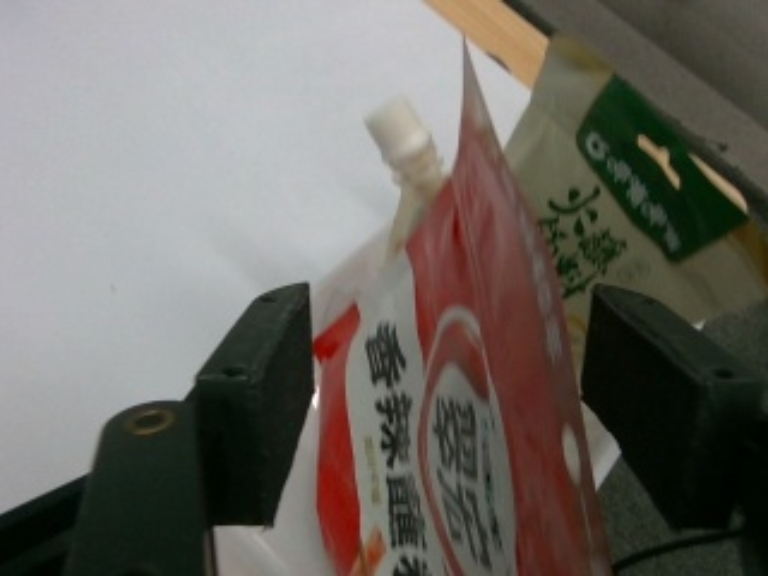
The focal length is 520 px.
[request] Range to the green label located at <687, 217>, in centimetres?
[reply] ~20.1 centimetres
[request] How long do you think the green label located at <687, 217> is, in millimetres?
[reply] ~71 millimetres
